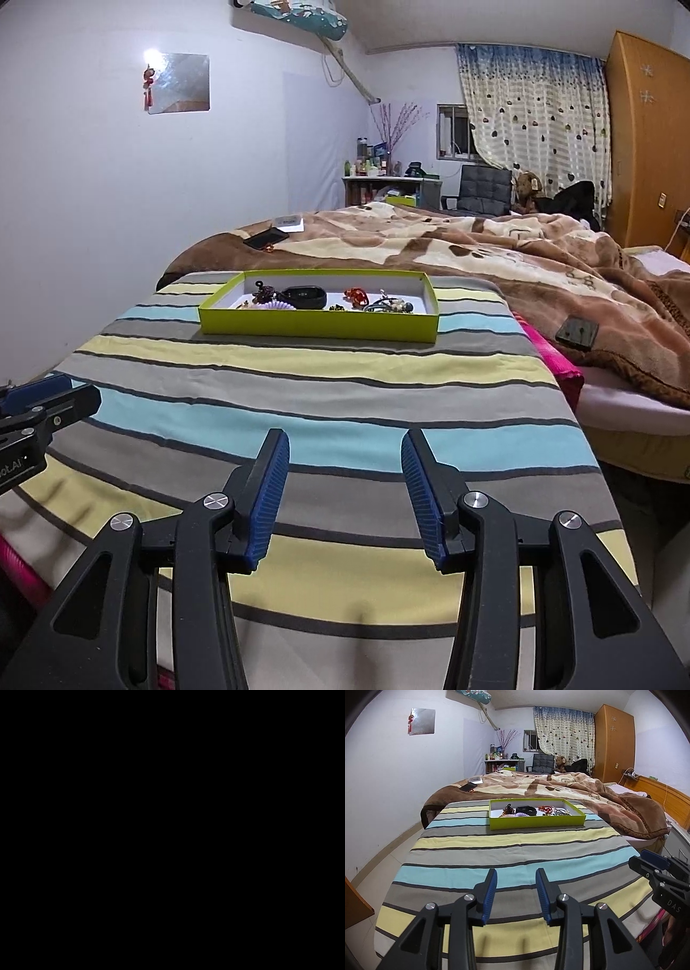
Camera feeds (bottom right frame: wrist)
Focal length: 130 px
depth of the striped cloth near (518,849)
Close to 261 mm.

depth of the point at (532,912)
Close to 151 mm.

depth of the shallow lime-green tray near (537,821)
Close to 334 mm.

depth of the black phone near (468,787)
Close to 914 mm.

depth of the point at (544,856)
Close to 246 mm.

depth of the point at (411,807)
Close to 1133 mm.

